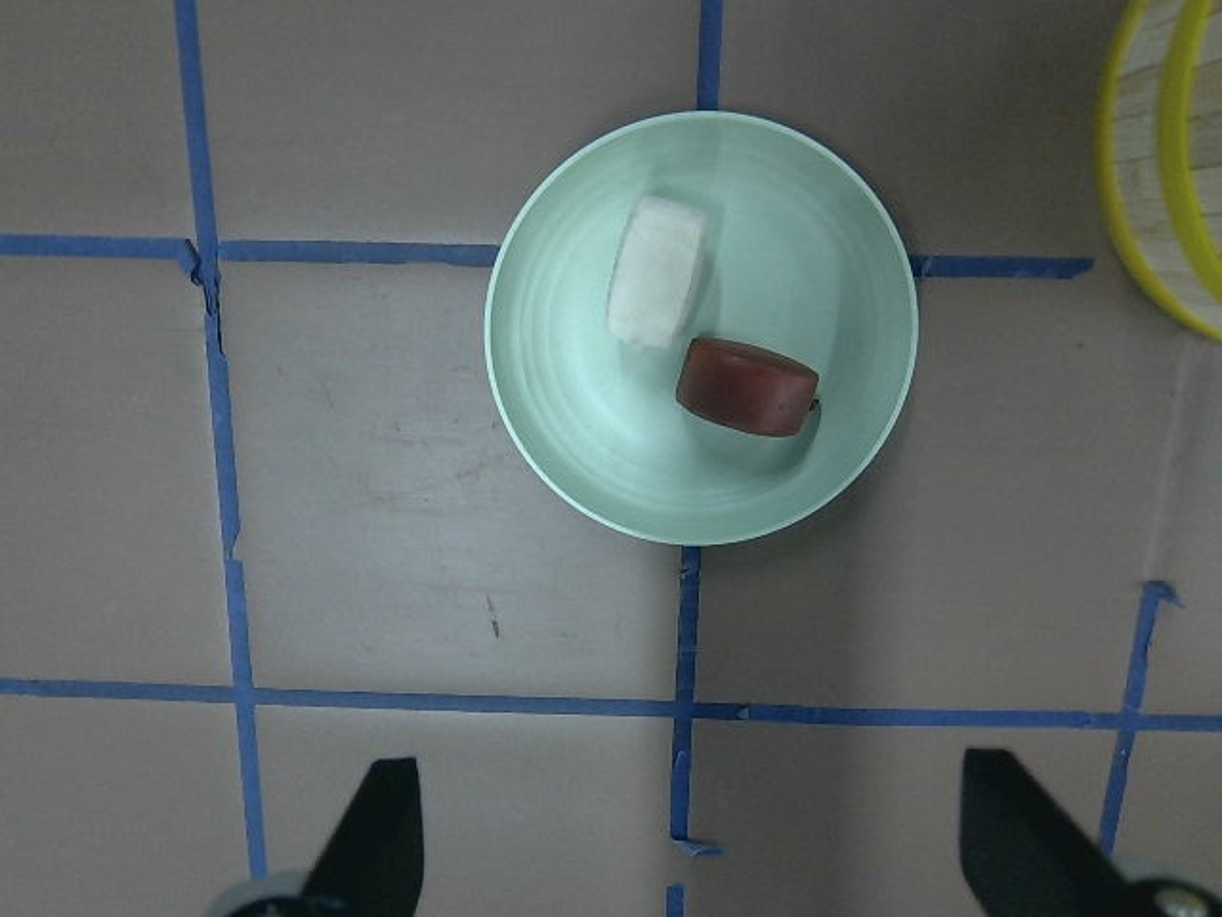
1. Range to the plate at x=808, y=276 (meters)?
0.421 meters.
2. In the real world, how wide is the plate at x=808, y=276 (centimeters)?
19.9 centimeters.
